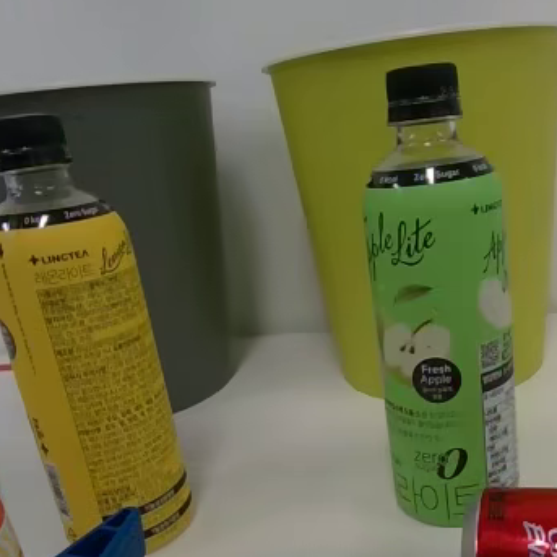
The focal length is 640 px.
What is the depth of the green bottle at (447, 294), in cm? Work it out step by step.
True span ~ 5.8 cm
Endpoints: (374, 301), (507, 289)
Span in pixels = sqrt((507 - 374)**2 + (301 - 289)**2) = 134 px
Depth = focal length * true span / span in pixels = 640 * 5.8 / 134 = 27.7 cm
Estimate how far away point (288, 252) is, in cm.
60.2
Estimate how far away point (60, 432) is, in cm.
28.7
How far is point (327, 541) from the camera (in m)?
0.310
